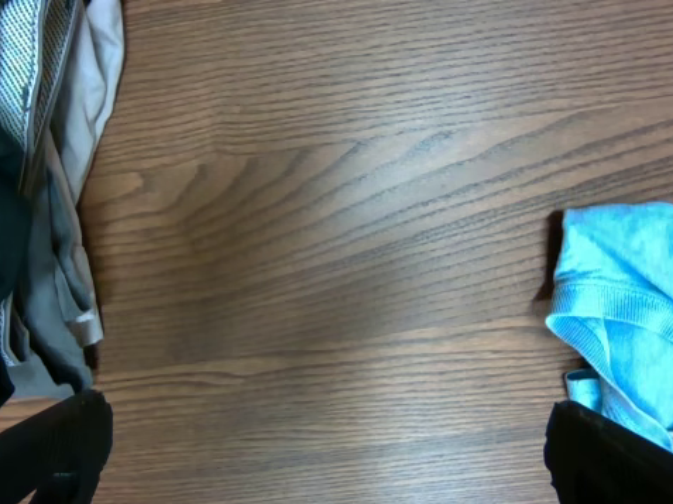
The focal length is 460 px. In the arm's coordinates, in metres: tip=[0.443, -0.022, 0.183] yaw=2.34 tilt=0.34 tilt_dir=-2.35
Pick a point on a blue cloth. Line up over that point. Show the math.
Blue cloth: pixel (666, 312)
Where the gripper would land: (332, 276)
Gap right in the image ≈ 0.185 m
Gap up in the image ≈ -0.015 m
Image right, in the arm's axes = (cos(yaw), sin(yaw)) = (cos(2.34), sin(2.34)) = (-0.696, 0.718)
Image up, in the arm's axes = (-sin(yaw), cos(yaw)) = (-0.718, -0.696)
Move = gap right × image right + gap up × image up = 0.185 × (-0.696, 0.718) + (-0.015) × (-0.718, -0.696) = (-0.118, 0.143) m
Target = tip + move = (0.443, -0.022) + (-0.118, 0.143) = (0.325, 0.121) m
Length of the move = √((-0.118)² + 0.143²) = 0.185 m
Lined up to begin with (within 0.02 m)? 0.185 ≥ 0.02, so no
